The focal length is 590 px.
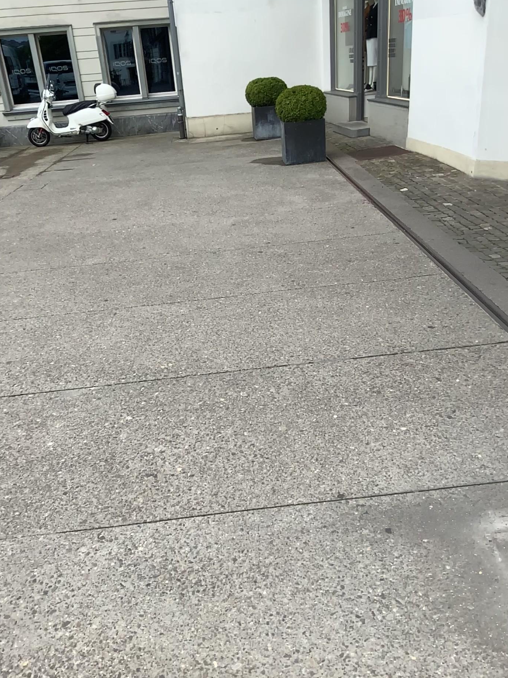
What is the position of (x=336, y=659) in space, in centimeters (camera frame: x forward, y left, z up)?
(167, -23, -91)

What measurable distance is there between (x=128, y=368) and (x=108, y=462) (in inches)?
34.3

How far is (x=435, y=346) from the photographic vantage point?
3.30 m

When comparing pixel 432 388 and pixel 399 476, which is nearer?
pixel 399 476

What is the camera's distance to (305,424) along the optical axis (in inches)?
108

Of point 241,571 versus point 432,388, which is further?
point 432,388

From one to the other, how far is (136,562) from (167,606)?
0.77 ft

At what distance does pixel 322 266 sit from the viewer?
4.59 meters

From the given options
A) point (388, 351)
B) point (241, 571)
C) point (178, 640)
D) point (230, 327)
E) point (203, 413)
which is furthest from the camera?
point (230, 327)

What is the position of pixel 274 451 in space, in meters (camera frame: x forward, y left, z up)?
(2.56, -0.09, -0.49)

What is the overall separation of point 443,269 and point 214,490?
2763 mm

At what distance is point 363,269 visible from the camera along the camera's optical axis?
4462mm

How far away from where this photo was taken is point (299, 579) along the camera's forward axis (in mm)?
1931

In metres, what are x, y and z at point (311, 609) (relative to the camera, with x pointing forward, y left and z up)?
(1.82, -0.18, -0.84)

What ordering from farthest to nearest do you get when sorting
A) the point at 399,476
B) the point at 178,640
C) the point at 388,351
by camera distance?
the point at 388,351 > the point at 399,476 > the point at 178,640

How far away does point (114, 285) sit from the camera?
4632 mm

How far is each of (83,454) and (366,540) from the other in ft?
4.33

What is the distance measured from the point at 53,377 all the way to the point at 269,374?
4.07 feet

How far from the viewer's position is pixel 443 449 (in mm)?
2471

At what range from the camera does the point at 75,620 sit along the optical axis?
6.11ft

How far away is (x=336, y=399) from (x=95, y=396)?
1.26m

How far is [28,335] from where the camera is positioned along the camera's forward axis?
12.8ft
